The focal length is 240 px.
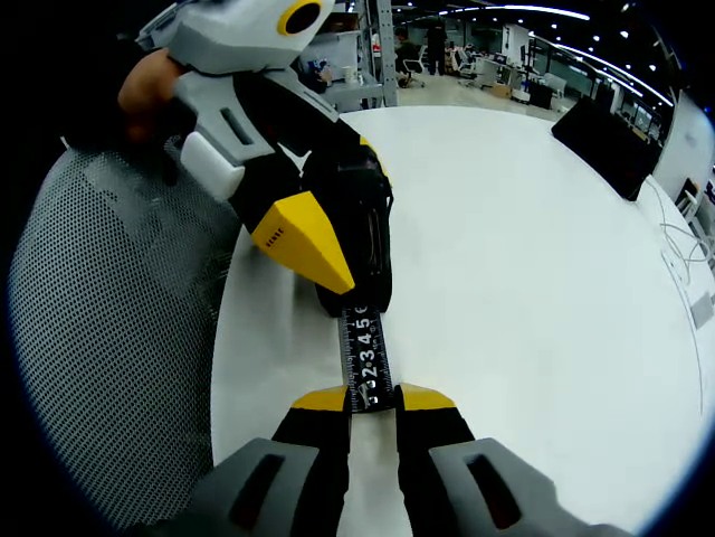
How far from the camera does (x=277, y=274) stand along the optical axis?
0.180 metres

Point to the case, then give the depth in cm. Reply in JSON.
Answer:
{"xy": [360, 239], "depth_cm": 11.3}

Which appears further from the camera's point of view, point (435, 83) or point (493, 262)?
point (435, 83)

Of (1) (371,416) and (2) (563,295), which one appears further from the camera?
(2) (563,295)

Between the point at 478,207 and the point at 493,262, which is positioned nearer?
the point at 493,262

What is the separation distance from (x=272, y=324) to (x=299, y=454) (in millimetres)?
115

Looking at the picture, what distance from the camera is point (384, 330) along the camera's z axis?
0.481 ft

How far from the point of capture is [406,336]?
0.470 ft

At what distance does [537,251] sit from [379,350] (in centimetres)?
16.1

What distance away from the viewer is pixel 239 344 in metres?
0.149

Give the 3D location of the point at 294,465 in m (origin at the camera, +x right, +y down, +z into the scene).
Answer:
(-0.020, 0.052, 0.047)

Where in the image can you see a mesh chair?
(113,337)

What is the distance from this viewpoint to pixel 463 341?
136 mm

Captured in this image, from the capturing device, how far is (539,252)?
167mm

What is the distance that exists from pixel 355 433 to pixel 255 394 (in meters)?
0.069

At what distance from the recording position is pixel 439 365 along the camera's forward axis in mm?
130

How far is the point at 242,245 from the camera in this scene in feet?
0.667

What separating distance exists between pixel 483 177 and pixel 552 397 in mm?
228

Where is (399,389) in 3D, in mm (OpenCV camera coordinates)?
(16, 55, 105)
